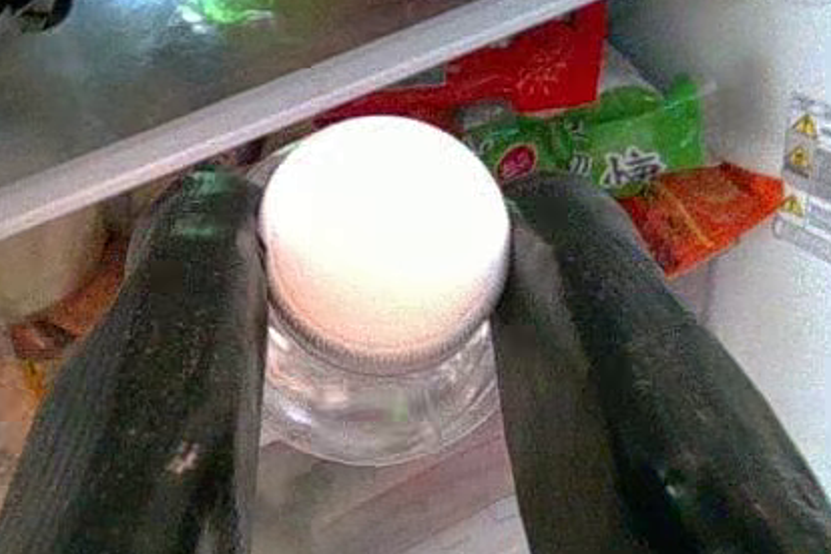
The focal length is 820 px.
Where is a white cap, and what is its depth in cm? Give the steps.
Position in the image: (384, 215)
Edges: (369, 117), (405, 369)
Size in the image = √((405 - 369)² + (369 - 117)²) = 255 px
True size ≈ 2.8 cm
Depth = focal length · true size / size in the image = 820 · 2.8 / 255 = 9.0 cm
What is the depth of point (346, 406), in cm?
10.4
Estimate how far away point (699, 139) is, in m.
0.49
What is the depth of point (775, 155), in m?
0.53
